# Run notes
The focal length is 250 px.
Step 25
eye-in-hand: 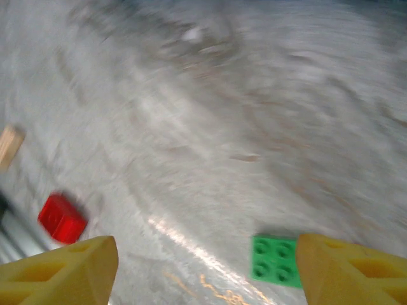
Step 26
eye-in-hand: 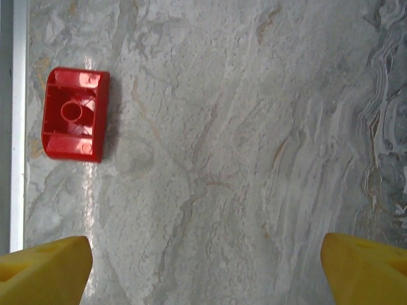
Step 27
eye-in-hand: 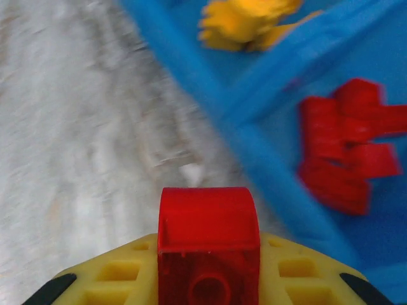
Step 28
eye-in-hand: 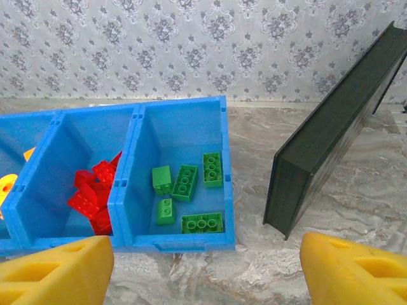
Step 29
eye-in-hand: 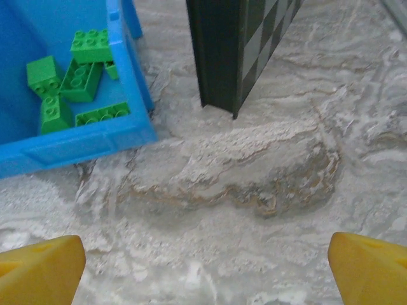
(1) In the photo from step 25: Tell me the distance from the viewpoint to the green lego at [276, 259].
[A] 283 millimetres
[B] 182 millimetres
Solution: [B]
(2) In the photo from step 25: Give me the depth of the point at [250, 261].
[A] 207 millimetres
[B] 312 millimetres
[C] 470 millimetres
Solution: [A]
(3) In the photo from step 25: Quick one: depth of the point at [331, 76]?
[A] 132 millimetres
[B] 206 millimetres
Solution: [B]
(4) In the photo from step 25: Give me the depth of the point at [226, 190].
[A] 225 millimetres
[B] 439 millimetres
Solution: [A]
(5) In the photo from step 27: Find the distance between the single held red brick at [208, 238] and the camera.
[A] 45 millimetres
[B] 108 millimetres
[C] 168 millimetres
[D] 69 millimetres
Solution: [D]
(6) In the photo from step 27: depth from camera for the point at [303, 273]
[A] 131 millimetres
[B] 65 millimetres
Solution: [B]
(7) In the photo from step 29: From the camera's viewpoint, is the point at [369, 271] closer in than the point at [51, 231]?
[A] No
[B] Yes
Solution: [B]
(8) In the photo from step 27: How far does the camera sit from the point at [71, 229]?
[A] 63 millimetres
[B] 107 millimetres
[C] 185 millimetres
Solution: [C]
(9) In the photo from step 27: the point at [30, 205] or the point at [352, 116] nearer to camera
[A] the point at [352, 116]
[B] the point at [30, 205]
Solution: [B]
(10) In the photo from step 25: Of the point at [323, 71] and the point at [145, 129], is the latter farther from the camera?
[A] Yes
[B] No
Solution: [A]
